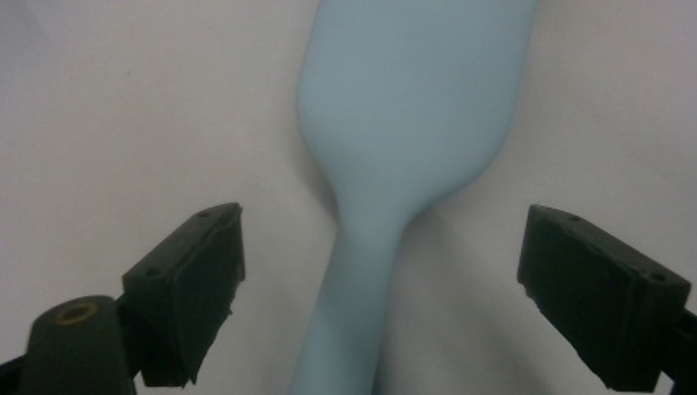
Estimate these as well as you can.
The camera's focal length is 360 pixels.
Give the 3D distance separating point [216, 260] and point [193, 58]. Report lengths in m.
0.128 m.
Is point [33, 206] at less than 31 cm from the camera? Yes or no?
Yes.
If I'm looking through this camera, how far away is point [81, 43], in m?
0.180 m.
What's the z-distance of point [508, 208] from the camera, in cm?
13.8 cm.
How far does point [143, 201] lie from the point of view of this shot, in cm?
15.8 cm.
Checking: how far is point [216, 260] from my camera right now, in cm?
8.1 cm.
